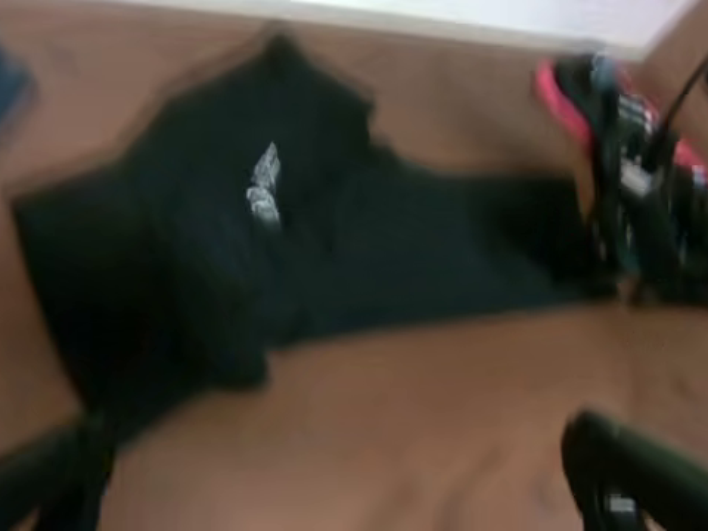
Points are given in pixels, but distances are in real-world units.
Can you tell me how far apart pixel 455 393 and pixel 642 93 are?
2.686 feet

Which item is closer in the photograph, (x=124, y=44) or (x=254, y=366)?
(x=254, y=366)

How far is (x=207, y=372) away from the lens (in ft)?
1.06

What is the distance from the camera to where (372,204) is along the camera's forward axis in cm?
46.5

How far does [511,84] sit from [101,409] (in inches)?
26.42

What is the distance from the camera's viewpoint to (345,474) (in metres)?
0.33

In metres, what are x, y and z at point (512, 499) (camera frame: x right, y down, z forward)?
(0.120, 0.178, 0.365)

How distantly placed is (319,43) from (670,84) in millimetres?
744

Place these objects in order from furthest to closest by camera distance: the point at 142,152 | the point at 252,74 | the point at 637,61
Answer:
the point at 637,61, the point at 252,74, the point at 142,152

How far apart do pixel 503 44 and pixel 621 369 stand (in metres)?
0.54

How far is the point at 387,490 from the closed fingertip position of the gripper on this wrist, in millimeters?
268

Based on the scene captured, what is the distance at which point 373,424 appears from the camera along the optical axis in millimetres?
354

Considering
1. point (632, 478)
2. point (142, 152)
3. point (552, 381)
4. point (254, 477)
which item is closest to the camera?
point (632, 478)

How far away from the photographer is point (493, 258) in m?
0.49

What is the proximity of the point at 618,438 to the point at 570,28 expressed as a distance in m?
0.90

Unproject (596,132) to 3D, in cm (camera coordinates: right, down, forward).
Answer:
(33.4, -18.4, 66.6)

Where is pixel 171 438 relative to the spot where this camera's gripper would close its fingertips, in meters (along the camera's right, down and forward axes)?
(-0.112, 0.075, 0.202)

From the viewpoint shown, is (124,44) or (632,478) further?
(124,44)

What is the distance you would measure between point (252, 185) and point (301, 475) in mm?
242

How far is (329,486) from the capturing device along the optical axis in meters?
0.32

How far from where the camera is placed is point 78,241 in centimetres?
33.6

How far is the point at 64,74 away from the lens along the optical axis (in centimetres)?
41.4

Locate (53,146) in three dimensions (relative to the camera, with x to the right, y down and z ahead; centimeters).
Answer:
(-24.0, -9.5, 37.3)

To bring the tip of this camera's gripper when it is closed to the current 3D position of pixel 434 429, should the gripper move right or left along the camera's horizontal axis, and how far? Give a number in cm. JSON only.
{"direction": "right", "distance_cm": 6.5}

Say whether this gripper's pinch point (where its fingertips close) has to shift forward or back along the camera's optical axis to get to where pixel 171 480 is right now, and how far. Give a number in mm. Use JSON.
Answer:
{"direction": "forward", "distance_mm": 191}

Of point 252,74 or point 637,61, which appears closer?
point 252,74

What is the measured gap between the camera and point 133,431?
0.951 ft
